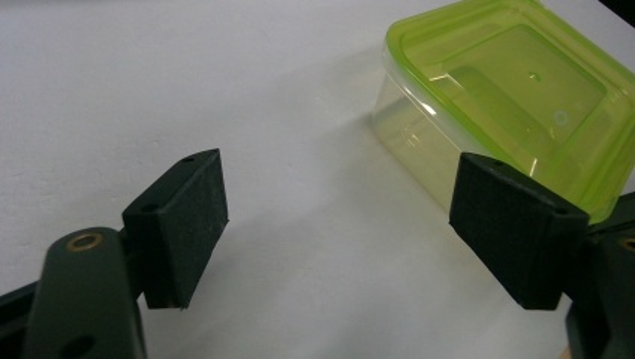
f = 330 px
For this image, determine the depth of the spot at x=363, y=187. Report lengths in centimeters. A rough figure will do. 15
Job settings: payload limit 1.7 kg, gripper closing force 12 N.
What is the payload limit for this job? The payload limit is 1.7 kg.
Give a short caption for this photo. Open gripper near a lidded container
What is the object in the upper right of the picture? A plastic container with a lid
Looking at this photo, what's the depth of the box at x=509, y=105? Report lengths in centimeters. A rough figure will do. 21
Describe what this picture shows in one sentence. A clear plastic container with a green lid sits on a white surface, with two dark gripper fingers in the foreground.
